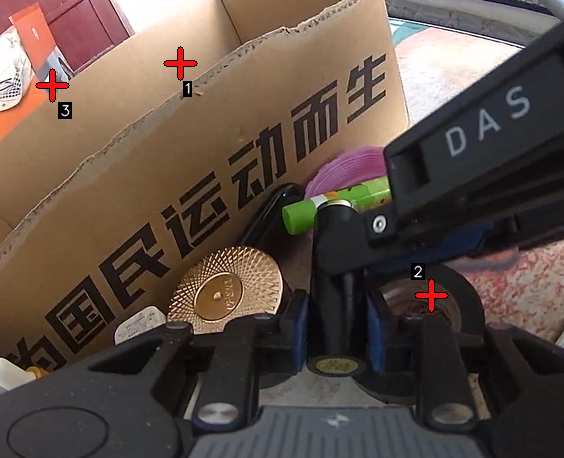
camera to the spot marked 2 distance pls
~0.166 meters
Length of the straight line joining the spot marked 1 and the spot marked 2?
~0.319 meters
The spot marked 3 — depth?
~1.139 meters
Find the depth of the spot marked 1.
~0.357 meters
